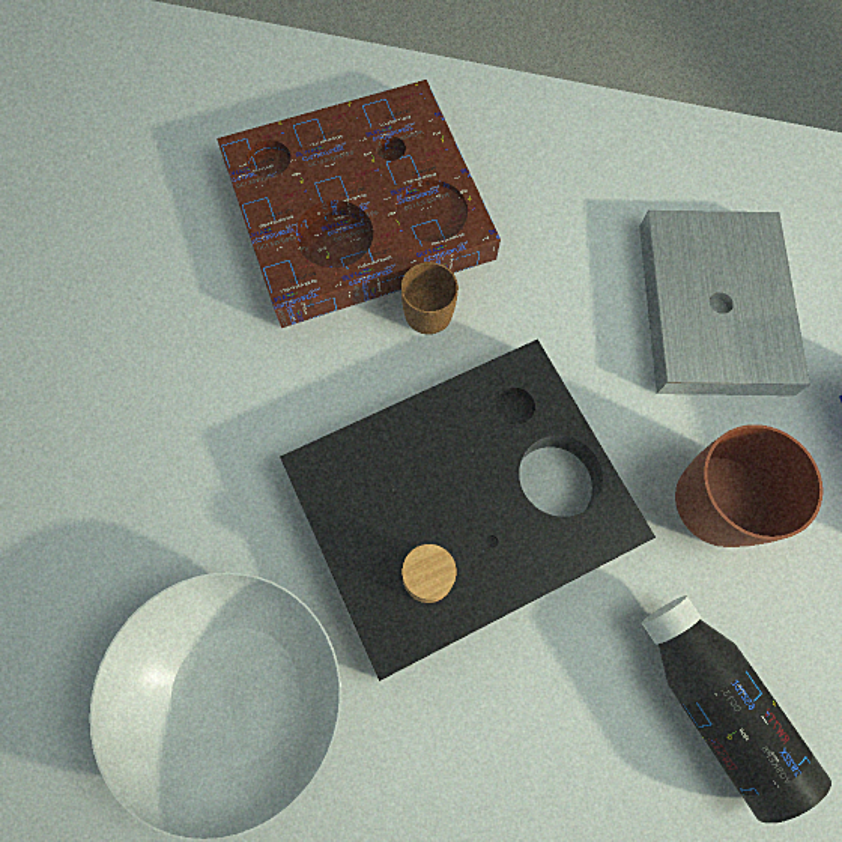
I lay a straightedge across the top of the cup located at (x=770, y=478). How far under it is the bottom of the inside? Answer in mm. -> 53
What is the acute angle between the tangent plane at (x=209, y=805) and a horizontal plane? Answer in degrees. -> 52
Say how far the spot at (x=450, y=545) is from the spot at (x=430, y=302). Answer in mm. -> 169
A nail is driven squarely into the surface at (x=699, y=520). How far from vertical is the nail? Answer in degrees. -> 86
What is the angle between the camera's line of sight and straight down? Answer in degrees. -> 18
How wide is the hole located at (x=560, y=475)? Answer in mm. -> 50
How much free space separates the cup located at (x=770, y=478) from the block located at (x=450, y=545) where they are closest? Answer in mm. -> 27
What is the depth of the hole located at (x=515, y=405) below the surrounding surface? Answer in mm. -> 11
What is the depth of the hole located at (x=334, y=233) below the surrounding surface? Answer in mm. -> 17
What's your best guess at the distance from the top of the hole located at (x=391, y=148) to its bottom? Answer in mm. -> 13
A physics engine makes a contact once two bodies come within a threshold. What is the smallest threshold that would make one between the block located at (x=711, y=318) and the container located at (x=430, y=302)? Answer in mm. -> 135
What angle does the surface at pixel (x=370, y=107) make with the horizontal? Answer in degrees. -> 0
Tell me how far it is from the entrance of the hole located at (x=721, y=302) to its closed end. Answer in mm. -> 8
